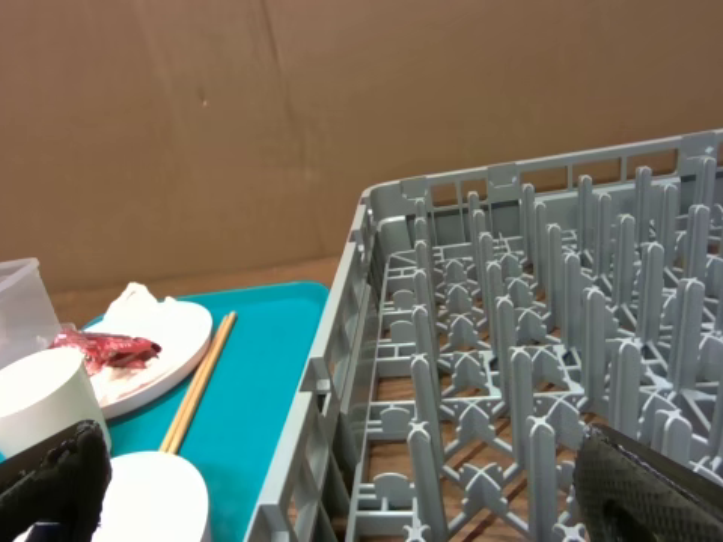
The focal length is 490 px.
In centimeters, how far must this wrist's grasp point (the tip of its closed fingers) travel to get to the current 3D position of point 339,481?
19.5

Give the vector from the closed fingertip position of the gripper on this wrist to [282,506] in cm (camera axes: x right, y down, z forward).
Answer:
(-2.7, 5.9, 9.8)

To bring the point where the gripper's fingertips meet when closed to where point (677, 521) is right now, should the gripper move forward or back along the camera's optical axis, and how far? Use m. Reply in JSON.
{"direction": "back", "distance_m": 0.025}

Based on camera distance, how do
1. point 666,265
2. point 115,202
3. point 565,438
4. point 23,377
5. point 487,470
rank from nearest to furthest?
point 487,470 → point 565,438 → point 23,377 → point 666,265 → point 115,202

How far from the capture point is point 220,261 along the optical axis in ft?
2.223

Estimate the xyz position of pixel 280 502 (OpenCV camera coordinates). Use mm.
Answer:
(-32, 91, 192)

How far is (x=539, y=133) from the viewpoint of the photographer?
0.556 metres

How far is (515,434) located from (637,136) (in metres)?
0.415

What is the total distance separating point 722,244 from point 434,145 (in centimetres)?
29.8

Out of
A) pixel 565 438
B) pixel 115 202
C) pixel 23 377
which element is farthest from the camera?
pixel 115 202

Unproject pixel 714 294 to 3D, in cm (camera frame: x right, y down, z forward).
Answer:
(28.9, 1.9, 41.0)

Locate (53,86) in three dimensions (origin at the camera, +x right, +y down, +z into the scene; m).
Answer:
(-0.386, -0.232, 0.589)

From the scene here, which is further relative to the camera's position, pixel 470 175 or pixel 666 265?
pixel 470 175

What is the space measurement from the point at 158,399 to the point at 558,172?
45.9cm

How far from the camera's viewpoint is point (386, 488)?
0.285 metres

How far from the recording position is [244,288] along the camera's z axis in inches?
24.38

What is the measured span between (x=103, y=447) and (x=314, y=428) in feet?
0.526

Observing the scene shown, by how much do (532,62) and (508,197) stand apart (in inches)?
5.70

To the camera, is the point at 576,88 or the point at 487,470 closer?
the point at 487,470

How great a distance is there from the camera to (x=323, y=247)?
25.66 inches

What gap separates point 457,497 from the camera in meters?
0.295

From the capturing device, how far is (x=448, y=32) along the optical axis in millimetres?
520

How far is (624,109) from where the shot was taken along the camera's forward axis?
0.536 meters

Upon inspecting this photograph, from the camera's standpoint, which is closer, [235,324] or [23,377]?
[23,377]

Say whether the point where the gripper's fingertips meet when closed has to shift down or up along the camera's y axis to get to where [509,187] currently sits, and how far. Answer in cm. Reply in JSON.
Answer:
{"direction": "up", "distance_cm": 12.5}

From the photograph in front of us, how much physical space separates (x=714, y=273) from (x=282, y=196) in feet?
1.496

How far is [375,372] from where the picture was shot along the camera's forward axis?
390 millimetres
